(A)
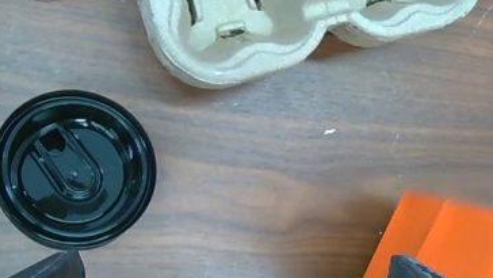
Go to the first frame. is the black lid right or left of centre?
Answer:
left
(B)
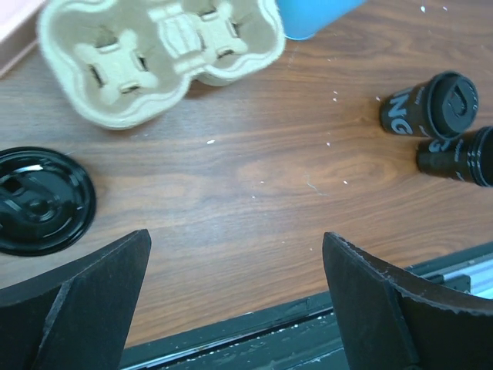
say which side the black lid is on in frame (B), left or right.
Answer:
right
